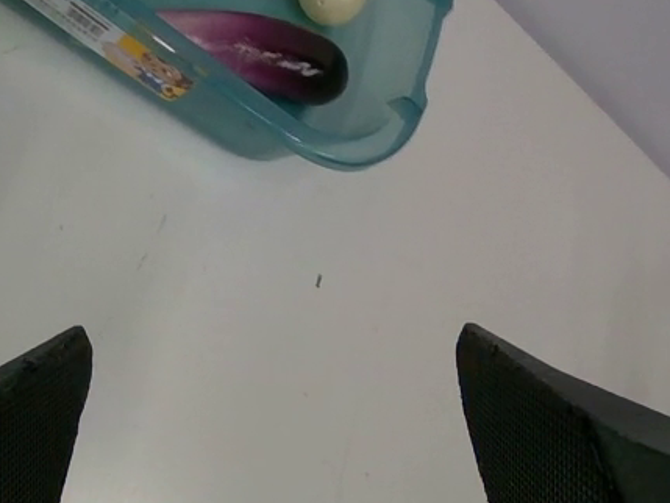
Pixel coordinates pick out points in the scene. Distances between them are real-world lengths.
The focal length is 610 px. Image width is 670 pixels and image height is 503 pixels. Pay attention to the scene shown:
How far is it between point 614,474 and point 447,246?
40.2 centimetres

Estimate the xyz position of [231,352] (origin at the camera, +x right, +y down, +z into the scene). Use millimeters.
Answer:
(-59, 56, 339)

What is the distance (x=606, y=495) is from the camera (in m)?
0.086

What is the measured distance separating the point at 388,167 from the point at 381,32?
0.095m

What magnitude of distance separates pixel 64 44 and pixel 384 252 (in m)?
0.242

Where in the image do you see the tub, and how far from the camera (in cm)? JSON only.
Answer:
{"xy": [399, 121], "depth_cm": 35.8}

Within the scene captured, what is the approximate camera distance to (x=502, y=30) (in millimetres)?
602

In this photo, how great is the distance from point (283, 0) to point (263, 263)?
7.37 inches

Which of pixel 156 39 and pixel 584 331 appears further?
pixel 584 331

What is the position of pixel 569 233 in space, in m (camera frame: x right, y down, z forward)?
(0.221, -0.018, 0.604)

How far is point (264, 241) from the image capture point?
1.213ft

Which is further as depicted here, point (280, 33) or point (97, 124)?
point (280, 33)

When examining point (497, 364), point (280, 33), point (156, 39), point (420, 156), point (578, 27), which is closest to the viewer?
point (497, 364)

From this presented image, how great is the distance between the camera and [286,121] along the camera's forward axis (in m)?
0.294

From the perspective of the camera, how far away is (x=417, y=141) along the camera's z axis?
0.486 meters

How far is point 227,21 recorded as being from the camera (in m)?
0.334

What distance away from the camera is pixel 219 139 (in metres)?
0.351

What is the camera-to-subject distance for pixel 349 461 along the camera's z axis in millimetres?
376
